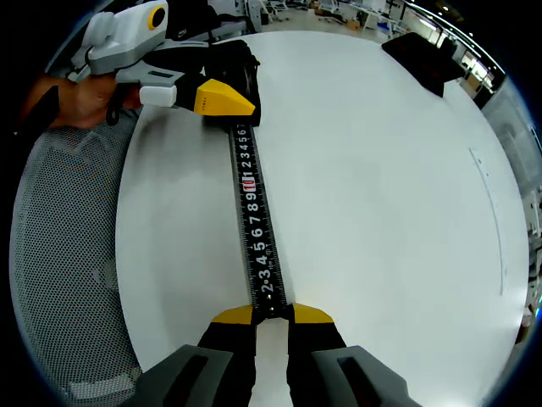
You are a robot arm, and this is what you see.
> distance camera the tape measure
Estimated at 11.3 centimetres.
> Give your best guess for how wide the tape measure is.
The tape measure: about 2.1 centimetres.
